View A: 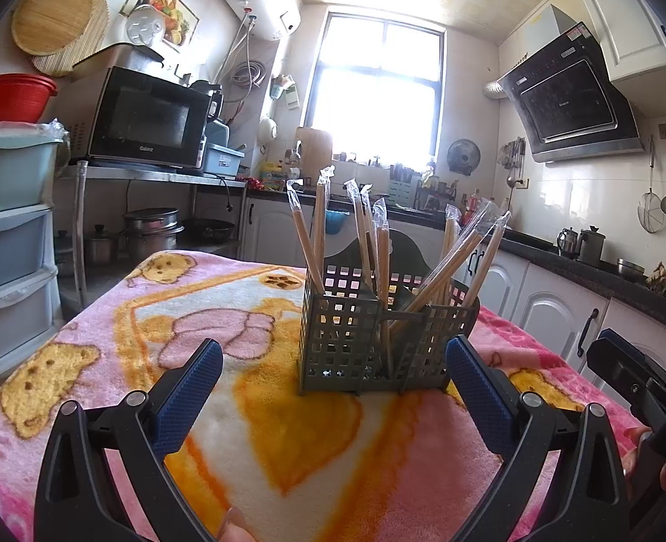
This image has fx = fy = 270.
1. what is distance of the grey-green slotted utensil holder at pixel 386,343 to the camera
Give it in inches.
10.2 inches.
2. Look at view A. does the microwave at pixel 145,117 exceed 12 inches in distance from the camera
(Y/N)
Y
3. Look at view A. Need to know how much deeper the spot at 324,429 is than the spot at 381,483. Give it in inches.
It's 2.1 inches farther away.
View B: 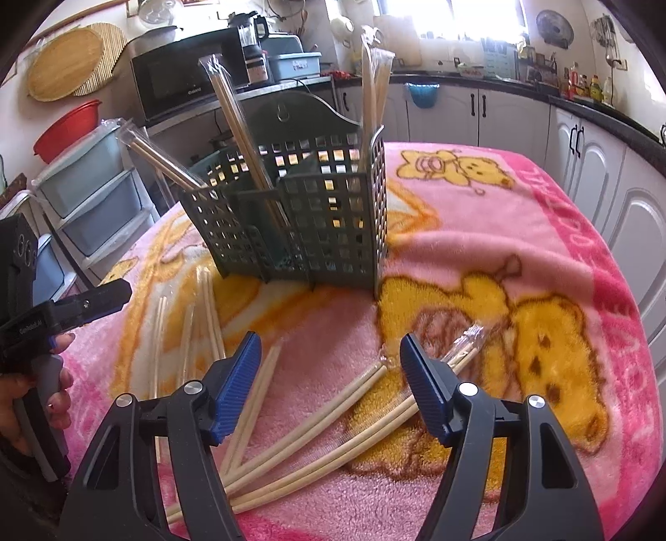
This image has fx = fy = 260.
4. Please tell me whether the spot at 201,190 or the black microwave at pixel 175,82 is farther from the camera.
My answer is the black microwave at pixel 175,82.
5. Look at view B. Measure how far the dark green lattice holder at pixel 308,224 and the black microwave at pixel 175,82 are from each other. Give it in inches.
33.1 inches or so.
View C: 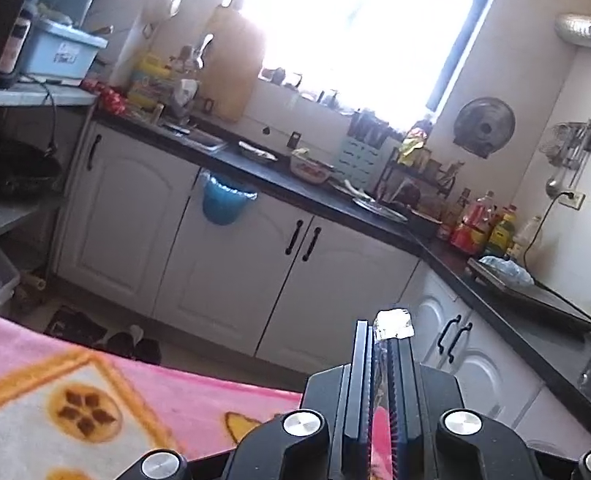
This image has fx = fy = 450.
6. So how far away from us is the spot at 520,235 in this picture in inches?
67.1 inches from the camera.
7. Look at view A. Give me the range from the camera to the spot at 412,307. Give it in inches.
The depth is 10.0 inches.
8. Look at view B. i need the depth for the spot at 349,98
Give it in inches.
It's roughly 50.7 inches from the lens.
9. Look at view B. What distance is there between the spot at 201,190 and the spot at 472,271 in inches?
Estimated: 9.8 inches.
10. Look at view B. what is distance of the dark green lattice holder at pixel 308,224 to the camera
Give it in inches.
Depth: 7.3 inches.
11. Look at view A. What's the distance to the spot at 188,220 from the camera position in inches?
The depth is 57.3 inches.
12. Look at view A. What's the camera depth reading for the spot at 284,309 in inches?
Approximately 17.1 inches.
